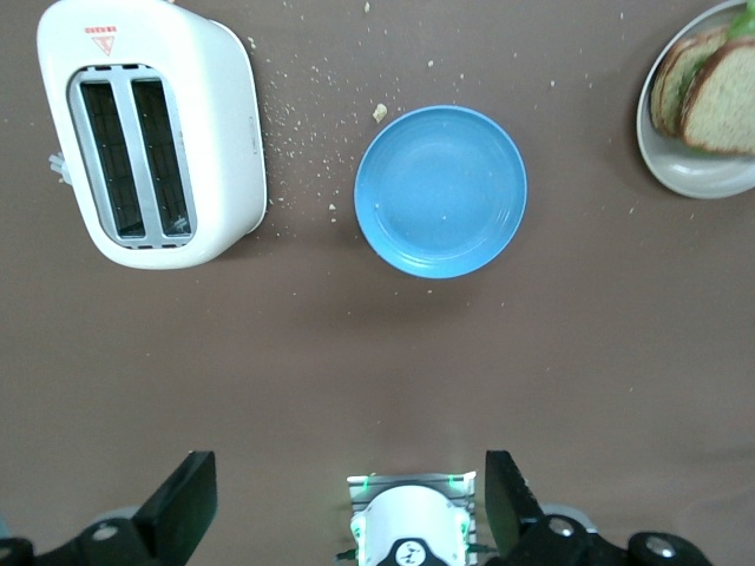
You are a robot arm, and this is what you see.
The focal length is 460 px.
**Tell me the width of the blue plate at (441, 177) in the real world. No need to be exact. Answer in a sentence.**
In reality, the blue plate at (441, 177) is 196 millimetres wide.

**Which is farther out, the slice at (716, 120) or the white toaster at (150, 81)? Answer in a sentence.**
Depth comparison of the slice at (716, 120) and the white toaster at (150, 81): the farther is the slice.

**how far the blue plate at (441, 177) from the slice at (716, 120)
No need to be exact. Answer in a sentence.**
From the blue plate at (441, 177) to the slice at (716, 120) it is 284 millimetres.

